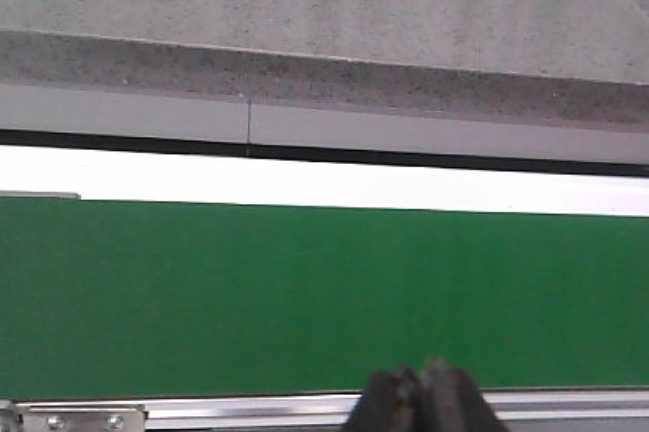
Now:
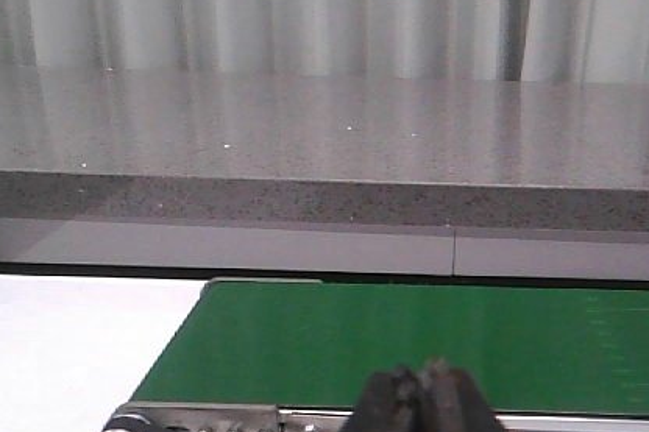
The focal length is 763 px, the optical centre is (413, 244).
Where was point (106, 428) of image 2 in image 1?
out of view
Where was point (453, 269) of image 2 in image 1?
[248, 138]
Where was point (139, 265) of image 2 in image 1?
out of view
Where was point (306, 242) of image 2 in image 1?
[72, 104]
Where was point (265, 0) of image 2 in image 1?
out of view
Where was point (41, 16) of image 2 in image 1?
out of view
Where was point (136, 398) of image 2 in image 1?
out of view
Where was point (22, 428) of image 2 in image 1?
out of view
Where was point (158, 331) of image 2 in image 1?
out of view
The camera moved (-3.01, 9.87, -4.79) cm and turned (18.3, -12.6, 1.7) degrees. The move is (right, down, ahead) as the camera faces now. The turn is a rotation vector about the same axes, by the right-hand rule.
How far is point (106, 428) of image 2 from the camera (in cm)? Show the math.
In image 1: out of view, so can't triangulate
Depth ~ 34.7 cm
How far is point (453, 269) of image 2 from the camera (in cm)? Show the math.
In image 1: (248, 138)
Lens distortion: small
With the camera's turn undone = (248, 138) rotated by (-18.3, 12.6, -1.7) degrees = (420, 387)
Shift in y = 387 - 269 = 118 px
Pixels from centre = 387 - 244 = 143 px
Depth = (focal length * move down - pixels from centre * move ahead) / shift = (763 * 9.87 - 143 * (-4.79)) / 118 = (7530.81 - (-684.97)) / 118 = 8215.78 / 118 = 69.6 cm
